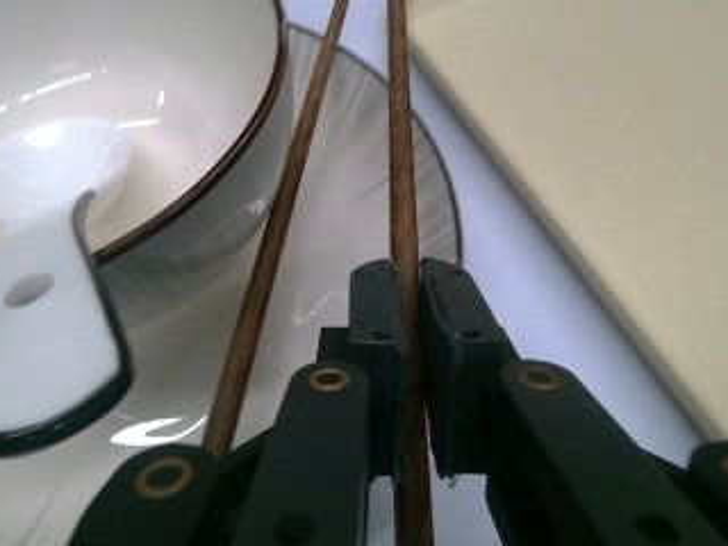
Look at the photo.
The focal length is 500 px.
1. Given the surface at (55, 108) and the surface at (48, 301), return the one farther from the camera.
In terms of distance to the camera, between the surface at (55, 108) and the surface at (48, 301) the larger belongs to the surface at (55, 108).
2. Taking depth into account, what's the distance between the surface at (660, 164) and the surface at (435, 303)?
The 3D distance between the surface at (660, 164) and the surface at (435, 303) comes to 13.9 centimetres.
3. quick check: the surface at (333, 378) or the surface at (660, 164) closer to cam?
Looking at the surface at (333, 378) and the surface at (660, 164), what sits nearer the lens is the surface at (333, 378).
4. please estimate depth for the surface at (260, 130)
From the viewpoint of this photo, the surface at (260, 130) is 9.2 centimetres away.
